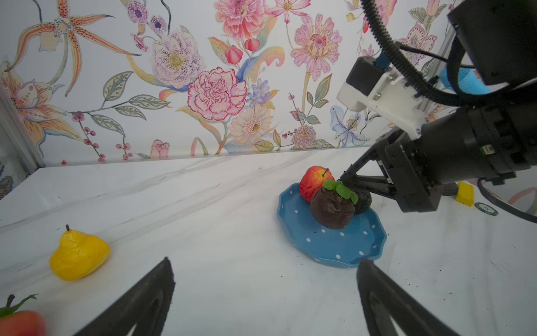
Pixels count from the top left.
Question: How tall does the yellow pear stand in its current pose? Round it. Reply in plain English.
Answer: The yellow pear rises 0.05m from the table.

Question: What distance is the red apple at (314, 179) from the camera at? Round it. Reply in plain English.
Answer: The red apple at (314, 179) sits 0.36m from the camera.

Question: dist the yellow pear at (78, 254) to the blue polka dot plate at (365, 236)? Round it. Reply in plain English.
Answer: The estimated distance from the blue polka dot plate at (365, 236) to the yellow pear at (78, 254) is 0.42m.

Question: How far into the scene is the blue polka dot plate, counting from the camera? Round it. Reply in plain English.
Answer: The camera's distance to the blue polka dot plate comes out to 0.33m.

